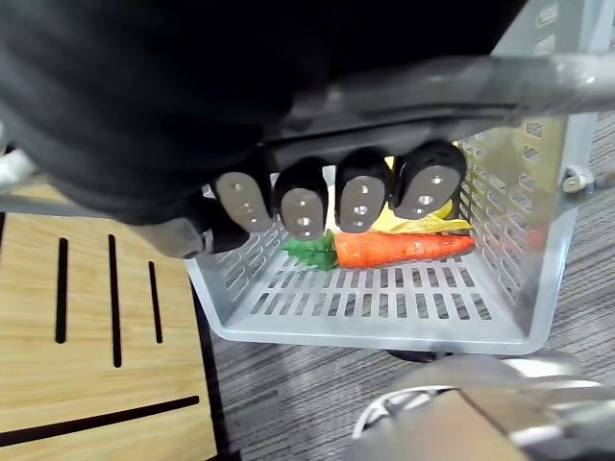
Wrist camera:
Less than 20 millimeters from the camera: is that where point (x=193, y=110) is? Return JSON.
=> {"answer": false}
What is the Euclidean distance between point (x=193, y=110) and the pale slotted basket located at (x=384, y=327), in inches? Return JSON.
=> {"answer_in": 9.8}
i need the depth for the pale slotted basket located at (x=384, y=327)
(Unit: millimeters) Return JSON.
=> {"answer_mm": 260}
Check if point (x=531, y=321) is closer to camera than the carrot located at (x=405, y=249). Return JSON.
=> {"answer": true}
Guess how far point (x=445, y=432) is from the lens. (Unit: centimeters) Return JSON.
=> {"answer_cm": 12.4}
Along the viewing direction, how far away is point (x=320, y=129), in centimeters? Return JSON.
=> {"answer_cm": 6.9}
